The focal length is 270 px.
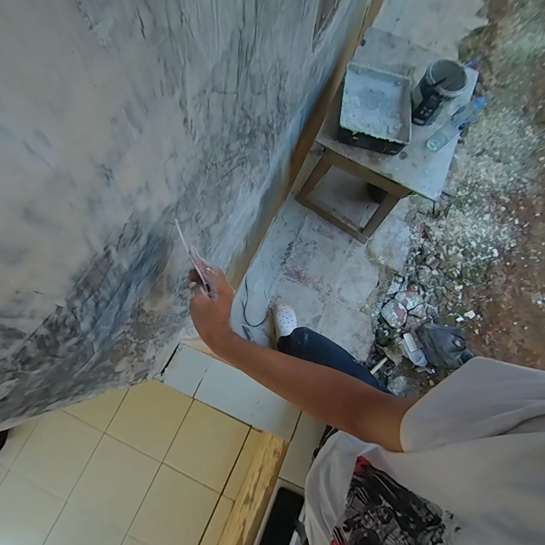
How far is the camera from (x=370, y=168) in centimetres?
108.7

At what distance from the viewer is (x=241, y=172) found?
0.723m

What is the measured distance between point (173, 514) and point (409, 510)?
1.368 meters

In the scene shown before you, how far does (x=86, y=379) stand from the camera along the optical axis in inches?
17.54

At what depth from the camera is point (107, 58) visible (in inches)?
9.68

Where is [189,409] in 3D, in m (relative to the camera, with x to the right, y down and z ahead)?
(-0.399, 0.659, 1.313)

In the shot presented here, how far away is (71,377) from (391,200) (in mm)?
1312

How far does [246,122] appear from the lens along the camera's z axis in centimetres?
61.0

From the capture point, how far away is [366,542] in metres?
0.300

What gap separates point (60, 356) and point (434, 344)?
1.599 m

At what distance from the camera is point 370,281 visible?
5.002 ft

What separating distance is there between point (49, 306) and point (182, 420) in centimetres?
122.1

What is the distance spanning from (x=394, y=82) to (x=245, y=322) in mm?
1289

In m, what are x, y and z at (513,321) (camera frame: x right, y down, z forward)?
(1.486, 0.303, 1.686)

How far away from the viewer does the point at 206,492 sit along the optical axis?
124.0 cm

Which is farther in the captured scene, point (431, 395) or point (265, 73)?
point (265, 73)

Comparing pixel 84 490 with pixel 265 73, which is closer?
pixel 265 73

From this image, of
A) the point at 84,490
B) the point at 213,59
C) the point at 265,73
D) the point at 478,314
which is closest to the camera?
the point at 213,59

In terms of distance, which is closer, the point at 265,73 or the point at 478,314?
the point at 265,73

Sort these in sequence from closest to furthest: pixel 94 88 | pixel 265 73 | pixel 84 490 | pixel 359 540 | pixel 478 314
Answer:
pixel 94 88 → pixel 359 540 → pixel 265 73 → pixel 84 490 → pixel 478 314

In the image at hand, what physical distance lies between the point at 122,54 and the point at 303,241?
132.6cm

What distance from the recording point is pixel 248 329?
140.7 cm

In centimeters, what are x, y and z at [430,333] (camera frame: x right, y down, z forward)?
(83.7, 32.6, 145.2)
